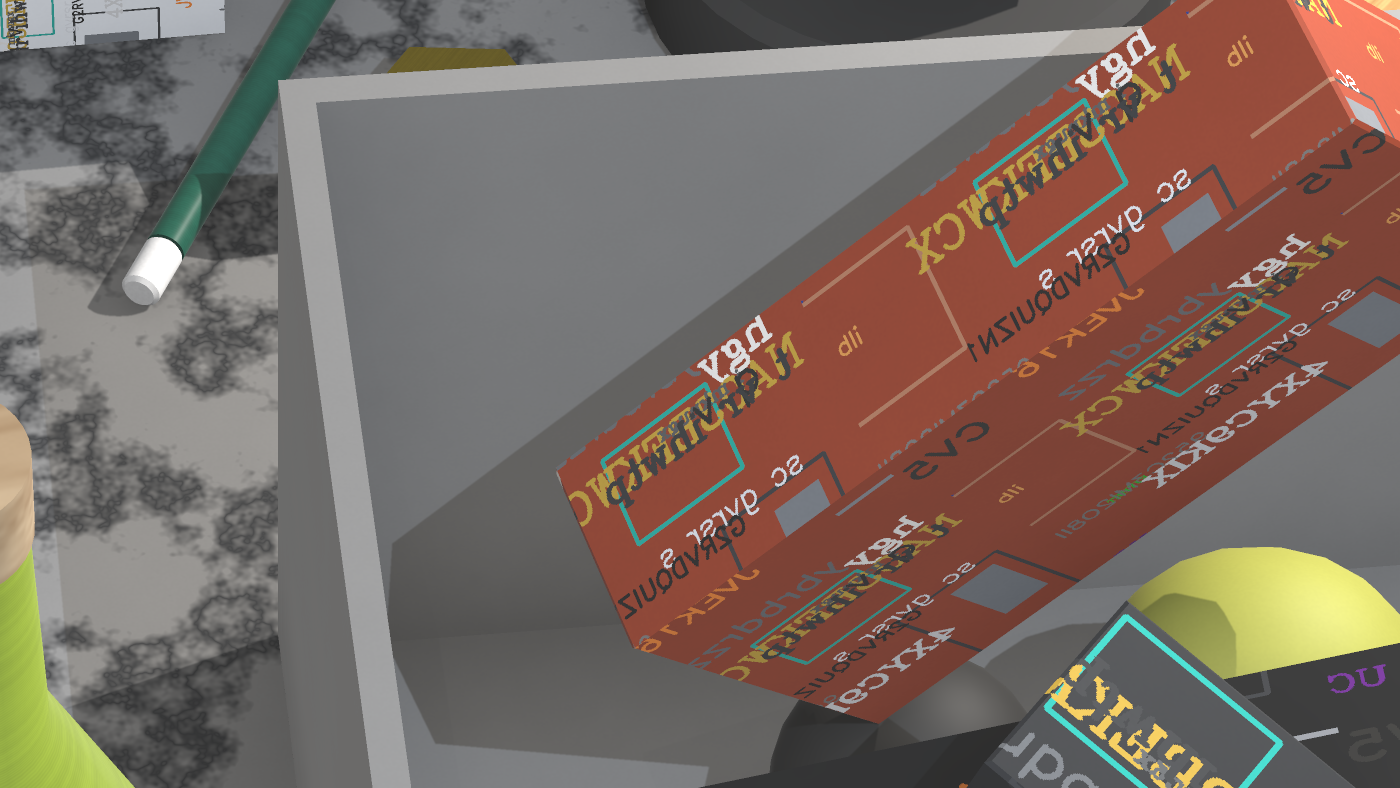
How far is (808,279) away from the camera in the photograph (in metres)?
1.11

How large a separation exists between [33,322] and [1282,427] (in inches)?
13.11

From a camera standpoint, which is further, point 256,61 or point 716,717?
point 256,61

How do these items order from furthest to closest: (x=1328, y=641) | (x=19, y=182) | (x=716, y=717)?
(x=19, y=182), (x=716, y=717), (x=1328, y=641)

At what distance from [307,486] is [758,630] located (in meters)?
0.10

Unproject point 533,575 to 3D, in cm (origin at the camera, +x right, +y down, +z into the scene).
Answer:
(-3.6, 3.9, 126.9)

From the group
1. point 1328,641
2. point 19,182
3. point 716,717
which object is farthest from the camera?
point 19,182

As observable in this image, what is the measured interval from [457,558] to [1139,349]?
22.3cm

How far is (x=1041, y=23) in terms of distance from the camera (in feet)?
4.50

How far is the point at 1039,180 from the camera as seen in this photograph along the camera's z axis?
3.549ft

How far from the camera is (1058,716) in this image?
100.5 centimetres

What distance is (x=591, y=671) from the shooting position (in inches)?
50.25

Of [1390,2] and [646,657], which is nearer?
[646,657]

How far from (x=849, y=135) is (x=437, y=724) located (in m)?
0.17

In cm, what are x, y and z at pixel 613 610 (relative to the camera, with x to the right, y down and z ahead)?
(-1.9, 4.7, 128.2)

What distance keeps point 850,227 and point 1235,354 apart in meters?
0.12

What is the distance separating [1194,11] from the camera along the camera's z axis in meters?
1.07

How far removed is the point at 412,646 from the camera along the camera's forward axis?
4.194 ft

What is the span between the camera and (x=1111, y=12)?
1377 mm

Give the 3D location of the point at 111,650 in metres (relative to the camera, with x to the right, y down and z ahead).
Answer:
(-0.127, 0.055, 1.277)

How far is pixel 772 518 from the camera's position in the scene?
3.607 feet

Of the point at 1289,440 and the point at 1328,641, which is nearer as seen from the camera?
the point at 1328,641

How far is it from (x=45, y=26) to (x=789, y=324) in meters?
0.34
